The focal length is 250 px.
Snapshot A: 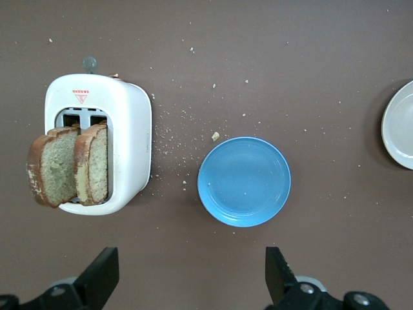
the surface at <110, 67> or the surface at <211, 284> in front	the surface at <110, 67>
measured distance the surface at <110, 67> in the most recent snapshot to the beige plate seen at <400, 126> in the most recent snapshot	61 centimetres
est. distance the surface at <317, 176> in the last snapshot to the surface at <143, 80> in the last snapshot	43 centimetres
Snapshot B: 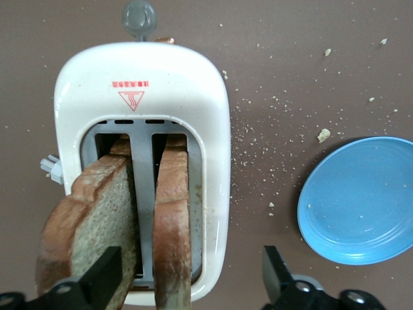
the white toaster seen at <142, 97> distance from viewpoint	17 centimetres
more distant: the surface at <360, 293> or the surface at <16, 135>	the surface at <16, 135>
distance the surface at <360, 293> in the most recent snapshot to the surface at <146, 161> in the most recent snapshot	15 centimetres
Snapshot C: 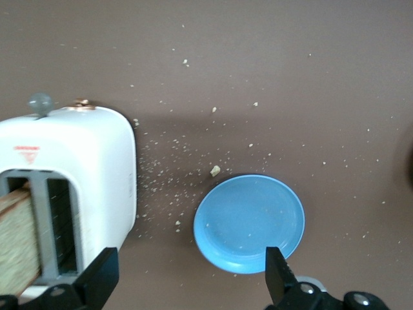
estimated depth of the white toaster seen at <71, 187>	27 centimetres
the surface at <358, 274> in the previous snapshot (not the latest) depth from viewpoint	41 centimetres
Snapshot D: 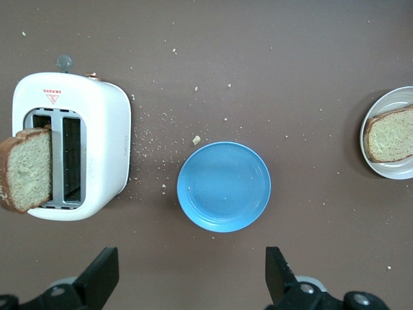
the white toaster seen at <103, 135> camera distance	37 centimetres
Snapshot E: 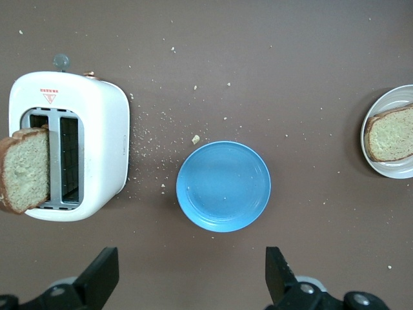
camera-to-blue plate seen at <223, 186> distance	54 centimetres
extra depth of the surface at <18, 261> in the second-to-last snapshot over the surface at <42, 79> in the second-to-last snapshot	21 centimetres
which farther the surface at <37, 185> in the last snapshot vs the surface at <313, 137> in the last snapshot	the surface at <313, 137> in the last snapshot
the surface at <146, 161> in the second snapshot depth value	19 centimetres
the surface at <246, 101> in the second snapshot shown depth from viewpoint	33 centimetres
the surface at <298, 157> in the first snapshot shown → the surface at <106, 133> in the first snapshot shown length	39 centimetres
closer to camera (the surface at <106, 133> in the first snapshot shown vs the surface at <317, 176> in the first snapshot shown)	the surface at <106, 133> in the first snapshot shown
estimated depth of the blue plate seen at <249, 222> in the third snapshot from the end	46 centimetres
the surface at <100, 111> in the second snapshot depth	17 centimetres
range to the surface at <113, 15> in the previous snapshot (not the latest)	48 centimetres
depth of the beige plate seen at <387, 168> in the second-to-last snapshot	55 centimetres
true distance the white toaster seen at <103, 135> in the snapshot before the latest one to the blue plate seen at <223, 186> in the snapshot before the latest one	27 centimetres
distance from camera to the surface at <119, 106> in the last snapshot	44 centimetres
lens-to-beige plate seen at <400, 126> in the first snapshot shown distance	52 centimetres
